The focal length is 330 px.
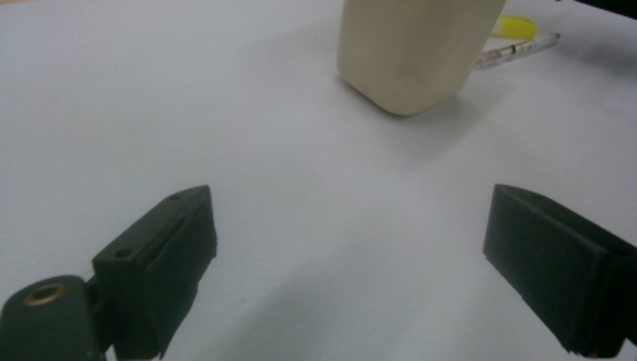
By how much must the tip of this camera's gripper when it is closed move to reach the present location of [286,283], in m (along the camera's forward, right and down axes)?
(0.033, -0.024, 0.039)

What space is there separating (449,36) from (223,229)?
0.534 feet

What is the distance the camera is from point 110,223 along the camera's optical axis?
15.6 centimetres

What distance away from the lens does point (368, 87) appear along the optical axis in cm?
22.7

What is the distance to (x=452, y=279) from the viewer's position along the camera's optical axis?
156mm

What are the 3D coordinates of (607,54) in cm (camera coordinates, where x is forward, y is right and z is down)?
(34.4, 30.7, -13.4)

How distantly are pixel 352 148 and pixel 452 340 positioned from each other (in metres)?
0.119

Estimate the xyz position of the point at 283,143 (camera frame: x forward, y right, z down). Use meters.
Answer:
(0.204, -0.022, -0.023)

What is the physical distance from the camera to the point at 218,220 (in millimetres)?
164

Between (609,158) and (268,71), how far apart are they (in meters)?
0.257

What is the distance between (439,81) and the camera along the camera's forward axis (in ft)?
0.696

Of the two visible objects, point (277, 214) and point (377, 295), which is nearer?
point (377, 295)

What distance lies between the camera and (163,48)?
0.858 ft

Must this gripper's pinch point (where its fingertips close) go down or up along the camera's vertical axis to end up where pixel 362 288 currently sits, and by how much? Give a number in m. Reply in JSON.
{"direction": "down", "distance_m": 0.041}

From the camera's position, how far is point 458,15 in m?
0.175

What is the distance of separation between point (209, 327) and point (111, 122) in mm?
145

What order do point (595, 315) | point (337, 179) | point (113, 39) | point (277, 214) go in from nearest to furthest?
point (595, 315) → point (277, 214) → point (337, 179) → point (113, 39)

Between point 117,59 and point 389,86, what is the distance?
0.668ft

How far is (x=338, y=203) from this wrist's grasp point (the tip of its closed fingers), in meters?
0.065

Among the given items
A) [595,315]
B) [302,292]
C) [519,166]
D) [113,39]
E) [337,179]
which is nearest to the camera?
[595,315]

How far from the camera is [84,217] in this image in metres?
0.156

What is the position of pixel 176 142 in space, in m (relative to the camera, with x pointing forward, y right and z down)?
(0.195, -0.085, -0.023)

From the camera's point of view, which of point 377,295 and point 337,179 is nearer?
point 377,295

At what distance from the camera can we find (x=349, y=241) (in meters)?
0.164

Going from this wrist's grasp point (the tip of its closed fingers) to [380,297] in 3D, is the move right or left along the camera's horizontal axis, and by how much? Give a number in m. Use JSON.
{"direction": "right", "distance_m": 0.018}

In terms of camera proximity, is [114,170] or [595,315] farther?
[114,170]

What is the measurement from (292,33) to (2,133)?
0.731 feet
